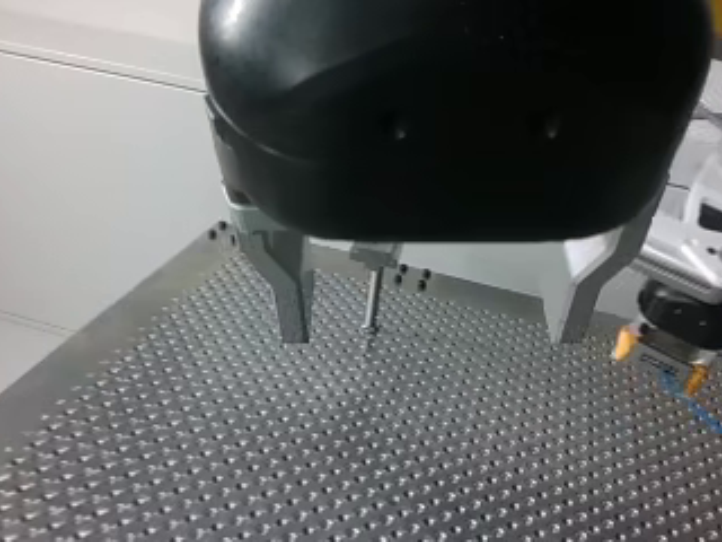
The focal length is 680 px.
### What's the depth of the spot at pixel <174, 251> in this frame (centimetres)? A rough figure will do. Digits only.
153

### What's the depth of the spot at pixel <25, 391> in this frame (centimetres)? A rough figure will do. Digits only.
57

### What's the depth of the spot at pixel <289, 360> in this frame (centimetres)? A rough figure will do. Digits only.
65

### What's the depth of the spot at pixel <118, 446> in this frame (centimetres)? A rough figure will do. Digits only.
53

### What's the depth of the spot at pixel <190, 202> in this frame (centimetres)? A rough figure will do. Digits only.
145

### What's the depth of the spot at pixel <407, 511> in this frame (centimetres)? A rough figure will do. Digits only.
50

